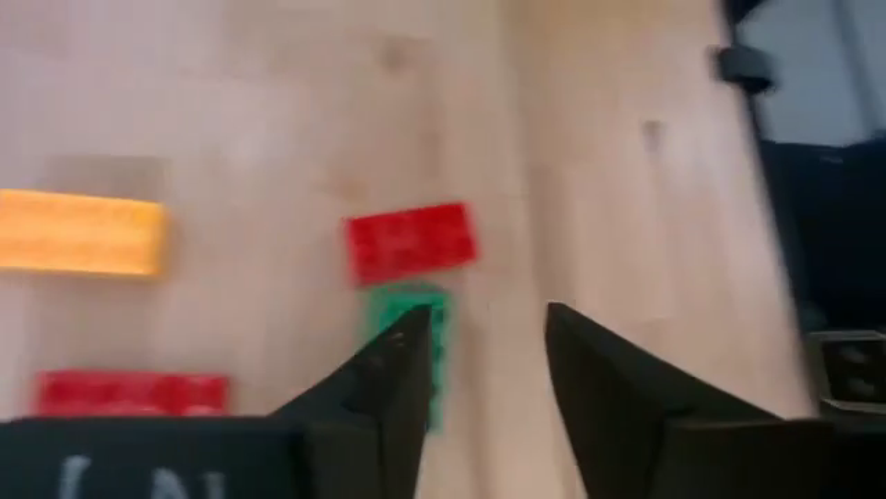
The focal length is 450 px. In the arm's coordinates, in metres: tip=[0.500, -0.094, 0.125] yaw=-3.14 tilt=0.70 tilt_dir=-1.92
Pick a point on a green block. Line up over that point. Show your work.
Green block: at (395, 298)
Where the gripper would land: (401, 362)
Offset right in the image ≈ -0.004 m
Offset up in the image ≈ 0.031 m
Image right, in the arm's axes = (cos(yaw), sin(yaw)) = (cos(-3.14), sin(-3.14)) = (-1.000, -0.002)
Image up, in the arm's axes = (-sin(yaw), cos(yaw)) = (0.002, -1.000)
Move = offset right × image right + offset up × image up = -0.004 × (-1.000, -0.002) + 0.031 × (0.002, -1.000) = (0.004, -0.031) m
Target = tip + move = (0.500, -0.094) + (0.004, -0.031) = (0.504, -0.125) m
Length of the move = √(0.004² + (-0.031)²) = 0.031 m
Lined up already (within 0.02 m)? 0.031 ≥ 0.02, so no
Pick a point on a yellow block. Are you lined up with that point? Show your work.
Yellow block: at (69, 233)
Where the gripper would land: (401, 362)
Offset right in the image ≈ -0.140 m
Offset up in the image ≈ 0.046 m
Image right, in the arm's axes = (cos(yaw), sin(yaw)) = (cos(-3.14), sin(-3.14)) = (-1.000, -0.002)
Image up, in the arm's axes = (-sin(yaw), cos(yaw)) = (0.002, -1.000)
Move = offset right × image right + offset up × image up = -0.140 × (-1.000, -0.002) + 0.046 × (0.002, -1.000) = (0.140, -0.046) m
Target = tip + move = (0.500, -0.094) + (0.140, -0.046) = (0.640, -0.140) m
Length of the move = √(0.140² + (-0.046)²) = 0.147 m
Lined up (within 0.02 m)? 0.147 ≥ 0.02, so no
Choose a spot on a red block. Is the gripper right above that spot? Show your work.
Red block: at (417, 241)
Where the gripper would land: (401, 362)
Offset right in the image ≈ 0.002 m
Offset up in the image ≈ 0.055 m
Image right, in the arm's axes = (cos(yaw), sin(yaw)) = (cos(-3.14), sin(-3.14)) = (-1.000, -0.002)
Image up, in the arm's axes = (-sin(yaw), cos(yaw)) = (0.002, -1.000)
Move = offset right × image right + offset up × image up = 0.002 × (-1.000, -0.002) + 0.055 × (0.002, -1.000) = (-0.002, -0.055) m
Target = tip + move = (0.500, -0.094) + (-0.002, -0.055) = (0.498, -0.149) m
Length of the move = √((-0.002)² + (-0.055)²) = 0.055 m
Lined up (within 0.02 m)? 0.055 ≥ 0.02, so no
